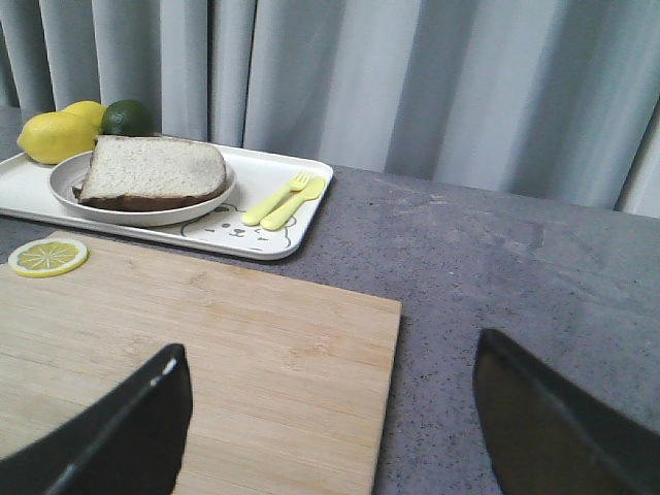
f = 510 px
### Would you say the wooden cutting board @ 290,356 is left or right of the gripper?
left

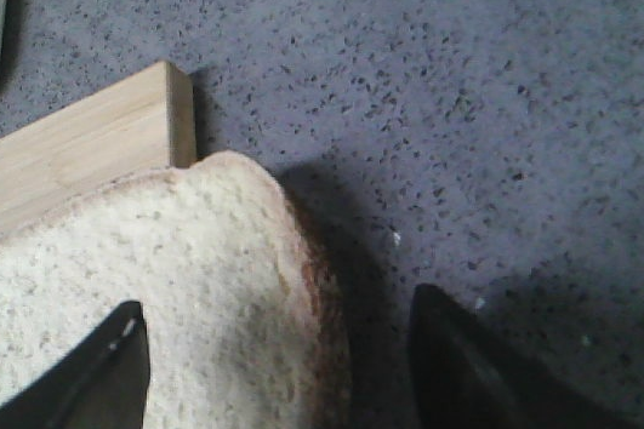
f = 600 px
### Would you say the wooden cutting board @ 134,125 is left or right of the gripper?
left

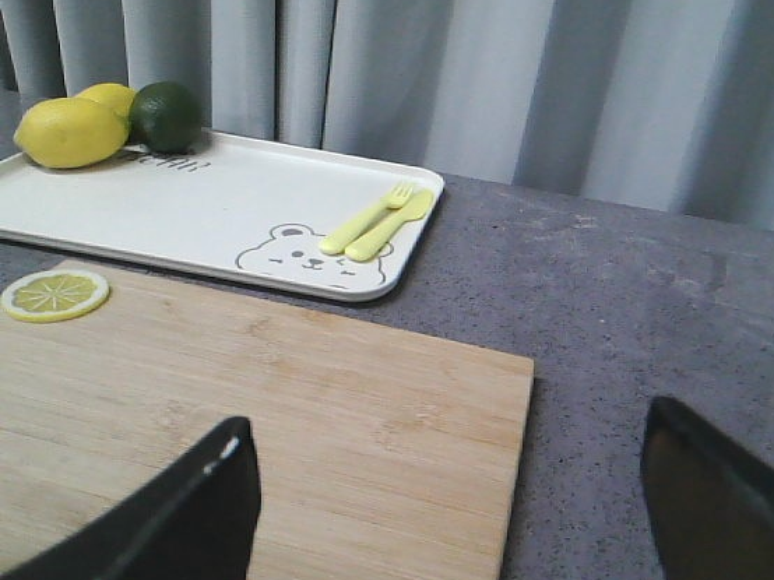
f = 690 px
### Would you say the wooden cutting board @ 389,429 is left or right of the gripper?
left

